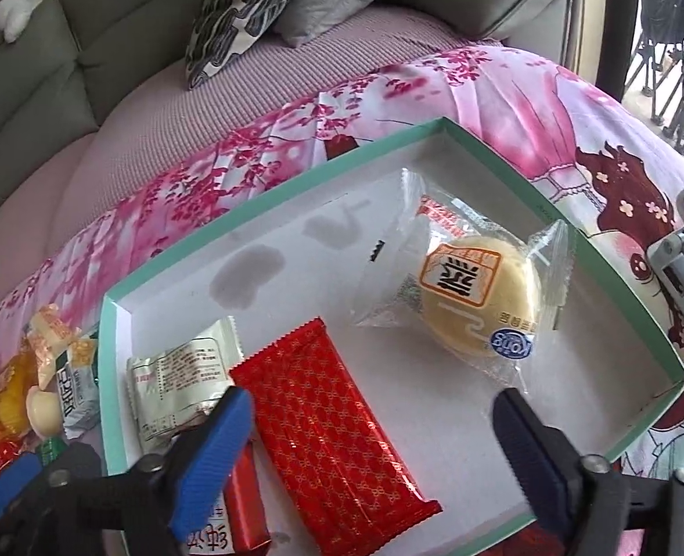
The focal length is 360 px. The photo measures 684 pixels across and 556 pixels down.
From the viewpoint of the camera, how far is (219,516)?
133mm

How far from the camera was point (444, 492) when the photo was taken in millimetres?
137

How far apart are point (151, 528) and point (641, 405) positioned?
0.20 metres

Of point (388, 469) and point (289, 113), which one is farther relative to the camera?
point (289, 113)

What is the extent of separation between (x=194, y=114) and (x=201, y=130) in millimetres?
46

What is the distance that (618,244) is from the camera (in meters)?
0.18

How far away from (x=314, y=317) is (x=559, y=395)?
14.1 cm

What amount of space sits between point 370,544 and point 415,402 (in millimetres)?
73

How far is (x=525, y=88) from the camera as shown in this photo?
284 mm

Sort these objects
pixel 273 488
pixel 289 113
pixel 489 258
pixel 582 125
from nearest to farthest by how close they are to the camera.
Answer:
pixel 489 258 < pixel 273 488 < pixel 582 125 < pixel 289 113

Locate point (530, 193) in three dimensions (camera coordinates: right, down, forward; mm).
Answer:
(110, -51, 185)

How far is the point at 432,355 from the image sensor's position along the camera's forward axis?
17.6 cm

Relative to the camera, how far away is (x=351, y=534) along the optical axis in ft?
0.42

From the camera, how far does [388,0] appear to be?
483mm

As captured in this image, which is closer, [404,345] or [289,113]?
[404,345]

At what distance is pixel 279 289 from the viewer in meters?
0.23

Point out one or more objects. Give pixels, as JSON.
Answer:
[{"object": "grey-green sofa", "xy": [43, 75]}]

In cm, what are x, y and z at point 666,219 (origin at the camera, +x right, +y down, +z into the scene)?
(23.2, -4.6, 17.5)
